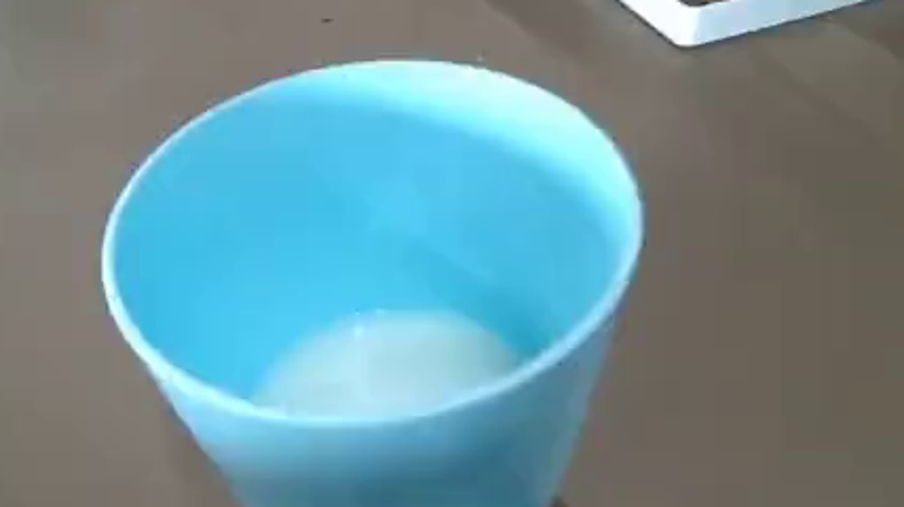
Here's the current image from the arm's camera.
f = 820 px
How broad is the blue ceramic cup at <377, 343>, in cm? 7.6 centimeters
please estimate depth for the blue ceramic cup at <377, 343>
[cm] 17.4 centimeters
